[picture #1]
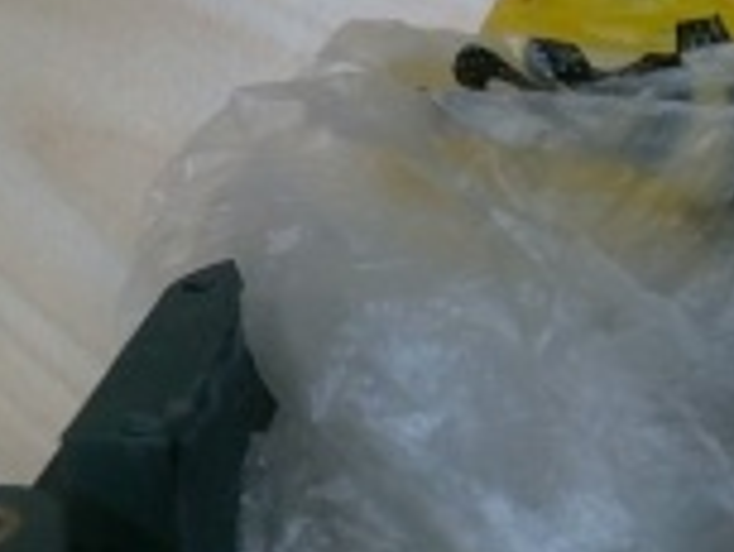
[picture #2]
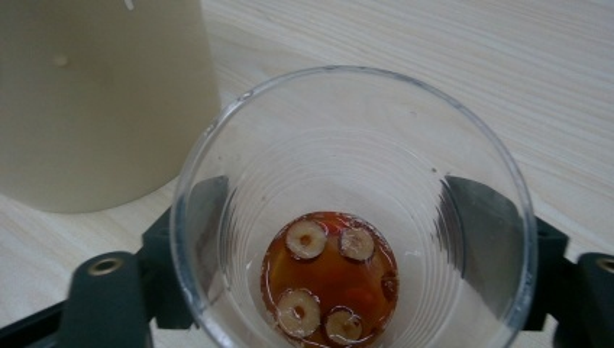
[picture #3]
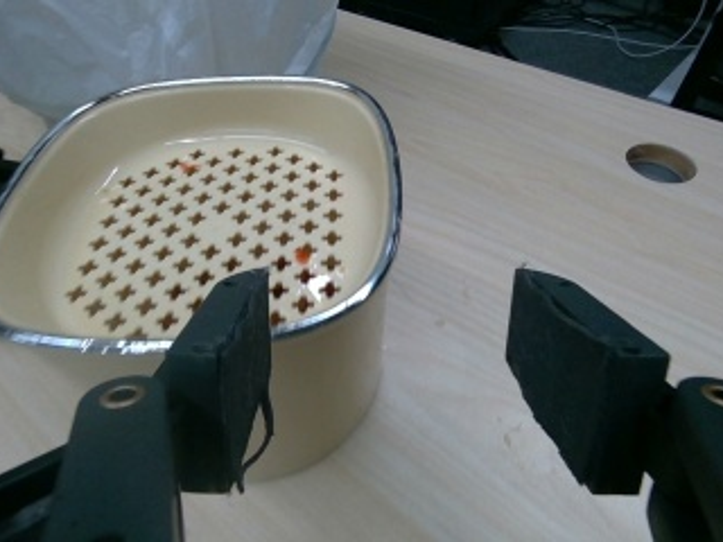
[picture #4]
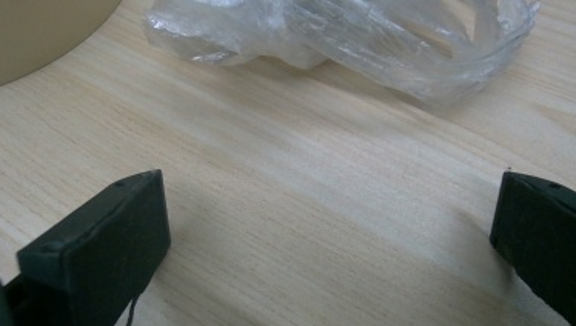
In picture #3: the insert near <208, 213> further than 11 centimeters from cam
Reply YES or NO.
YES
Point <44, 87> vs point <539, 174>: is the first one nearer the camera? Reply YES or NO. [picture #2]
YES
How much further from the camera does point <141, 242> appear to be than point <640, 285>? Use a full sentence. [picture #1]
Behind point <640, 285>, at a greater camera distance, sits point <141, 242>, by 3.7 centimeters.
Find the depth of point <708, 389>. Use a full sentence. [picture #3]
The camera sees point <708, 389> at a depth of 6.8 centimeters.
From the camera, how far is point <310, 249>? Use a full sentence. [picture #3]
Measured from the camera, point <310, 249> is 18.7 centimeters away.
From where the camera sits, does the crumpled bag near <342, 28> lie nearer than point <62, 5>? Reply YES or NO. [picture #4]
YES
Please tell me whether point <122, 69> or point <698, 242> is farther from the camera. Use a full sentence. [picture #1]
Ranking point <122, 69> and point <698, 242> by depth, the farther comes out as point <122, 69>.
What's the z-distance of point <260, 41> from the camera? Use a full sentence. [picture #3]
The distance between the camera and point <260, 41> comes out to 27.1 centimeters.
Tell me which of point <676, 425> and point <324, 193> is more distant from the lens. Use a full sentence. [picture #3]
Between point <676, 425> and point <324, 193>, the more distant from the lens is point <324, 193>.
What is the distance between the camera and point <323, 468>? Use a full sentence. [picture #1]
The estimated depth of point <323, 468> from the camera is 8.4 centimeters.
